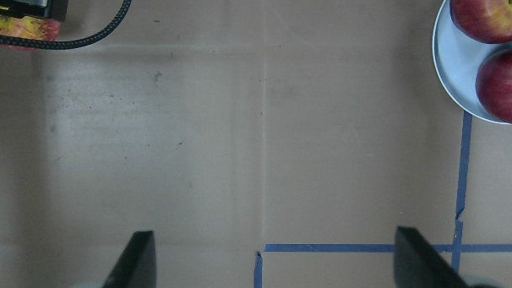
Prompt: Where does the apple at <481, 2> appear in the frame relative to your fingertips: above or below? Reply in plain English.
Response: In the frame, the apple at <481, 2> is above the fingertips.

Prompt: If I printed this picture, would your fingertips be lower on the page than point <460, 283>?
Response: No.

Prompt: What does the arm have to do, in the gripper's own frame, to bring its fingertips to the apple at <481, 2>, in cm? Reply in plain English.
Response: In the gripper's frame, the offset from the fingertips to the apple at <481, 2> is 20.4 cm right, 12.5 cm up and 21.4 cm forward.

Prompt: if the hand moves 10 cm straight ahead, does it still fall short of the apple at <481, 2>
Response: Yes.

